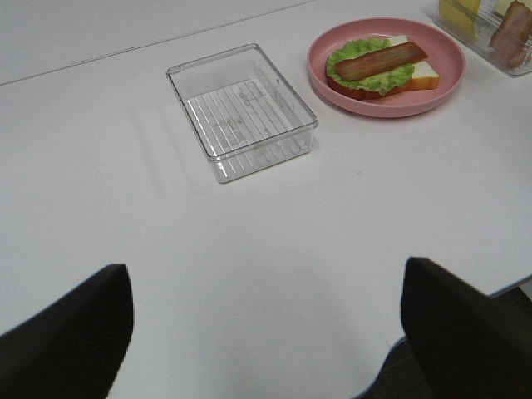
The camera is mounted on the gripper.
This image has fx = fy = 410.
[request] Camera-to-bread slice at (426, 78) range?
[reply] Approximately 54.3 cm
